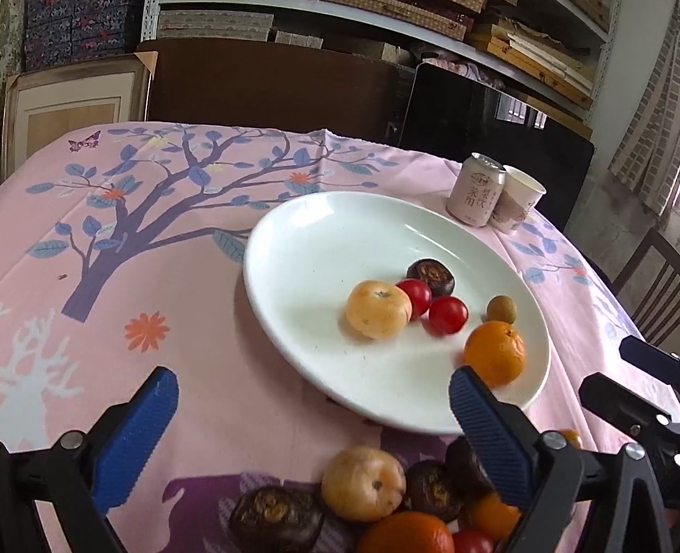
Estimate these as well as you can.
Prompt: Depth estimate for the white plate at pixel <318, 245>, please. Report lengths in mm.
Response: That's 289mm.

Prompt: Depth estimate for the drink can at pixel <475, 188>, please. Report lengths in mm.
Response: That's 403mm.

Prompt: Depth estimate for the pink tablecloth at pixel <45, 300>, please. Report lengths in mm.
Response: That's 175mm.

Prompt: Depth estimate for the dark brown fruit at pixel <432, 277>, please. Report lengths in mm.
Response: That's 267mm.

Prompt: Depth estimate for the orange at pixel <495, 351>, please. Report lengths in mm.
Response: That's 199mm.

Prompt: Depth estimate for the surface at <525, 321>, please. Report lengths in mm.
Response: That's 263mm.

